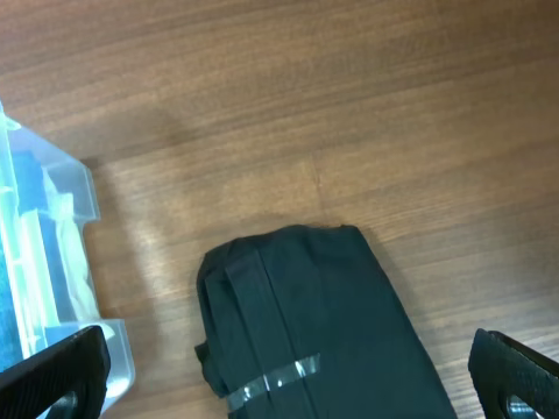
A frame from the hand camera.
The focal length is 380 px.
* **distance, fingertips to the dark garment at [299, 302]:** 8.8 inches.
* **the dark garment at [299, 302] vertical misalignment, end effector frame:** Down by 5.1 inches.
